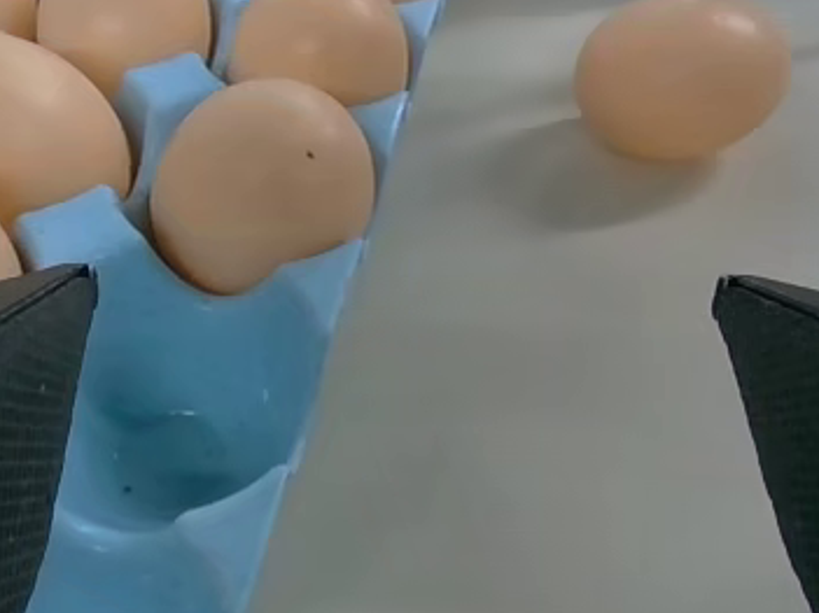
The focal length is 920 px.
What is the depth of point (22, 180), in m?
0.17
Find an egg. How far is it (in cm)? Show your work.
Pixel: (262, 187)
Edges: (153, 229), (359, 130)
Apparent span = √((359 - 153)² + (229 - 130)²) = 229 px
True span ≈ 4.4 cm
Depth = focal length × true span / apparent span = 920 × 4.4 / 229 = 17.7 cm
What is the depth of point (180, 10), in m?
0.22
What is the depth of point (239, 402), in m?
0.16
